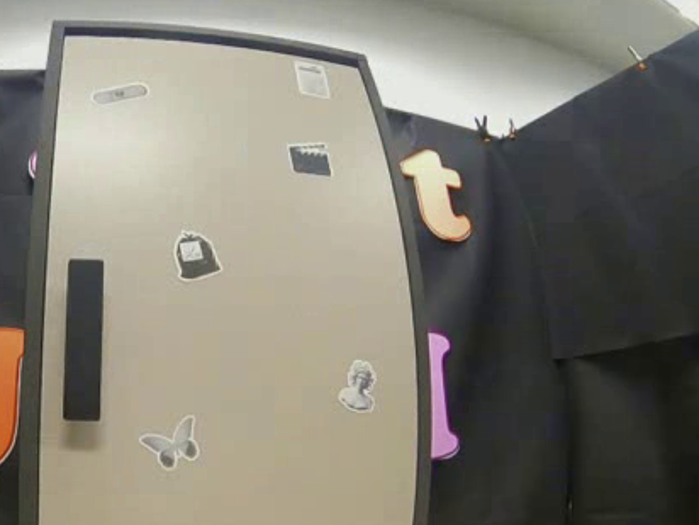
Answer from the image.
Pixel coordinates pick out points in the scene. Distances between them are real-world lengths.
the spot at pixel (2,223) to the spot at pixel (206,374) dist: 66.7 cm
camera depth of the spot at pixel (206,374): 43.8 cm
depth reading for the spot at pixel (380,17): 200.7 cm
